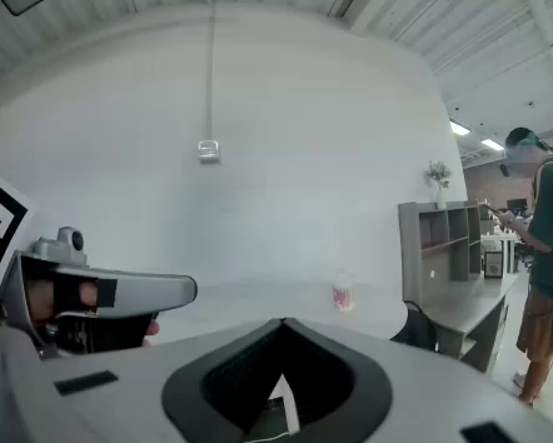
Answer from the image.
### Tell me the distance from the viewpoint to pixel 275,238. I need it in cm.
83 cm, roughly.

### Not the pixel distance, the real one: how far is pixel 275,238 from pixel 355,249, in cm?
It comes to 43 cm.

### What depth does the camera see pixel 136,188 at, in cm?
It's 72 cm away.

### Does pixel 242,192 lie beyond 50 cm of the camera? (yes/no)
Yes

